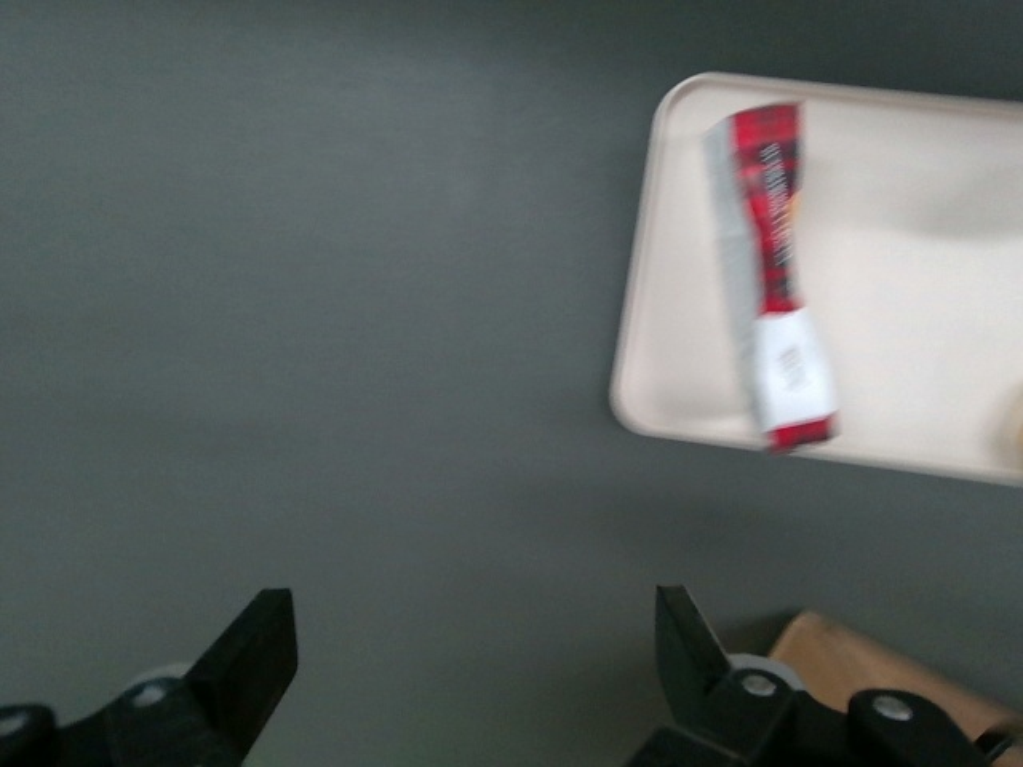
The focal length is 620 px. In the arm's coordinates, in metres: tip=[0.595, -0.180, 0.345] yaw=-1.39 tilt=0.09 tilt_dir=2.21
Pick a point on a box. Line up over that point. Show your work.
Box: at (774, 266)
Spot straight below the gripper: (531, 370)
Error right in the image ≈ 0.152 m
Error up in the image ≈ 0.081 m
Image right, in the arm's axes = (cos(yaw), sin(yaw)) = (cos(-1.39), sin(-1.39)) = (0.180, -0.984)
Image up, in the arm's axes = (-sin(yaw), cos(yaw)) = (0.984, 0.180)
Move = error right · image right + error up · image up = 0.152 · (0.180, -0.984) + 0.081 · (0.984, 0.180) = (0.107, -0.135) m
Goal = tip + move = (0.595, -0.180) + (0.107, -0.135) = (0.702, -0.315) m
Distance to move = √(0.107² + (-0.135)²) = 0.172 m
Lined up to begin with (within 0.02 m)? 0.172 ≥ 0.02, so no
